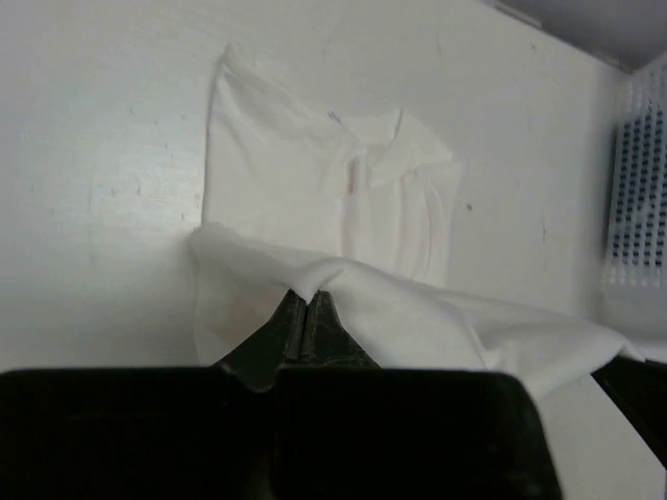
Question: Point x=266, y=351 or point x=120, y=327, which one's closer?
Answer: Point x=266, y=351

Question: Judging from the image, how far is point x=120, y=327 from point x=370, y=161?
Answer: Roughly 9.9 in

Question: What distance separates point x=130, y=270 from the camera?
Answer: Roughly 12.0 in

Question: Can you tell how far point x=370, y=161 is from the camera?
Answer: Roughly 14.9 in

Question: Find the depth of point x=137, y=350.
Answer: Roughly 12.0 in

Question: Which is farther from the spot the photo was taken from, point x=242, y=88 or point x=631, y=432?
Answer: Point x=631, y=432

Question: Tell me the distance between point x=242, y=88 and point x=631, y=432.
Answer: Roughly 24.6 in

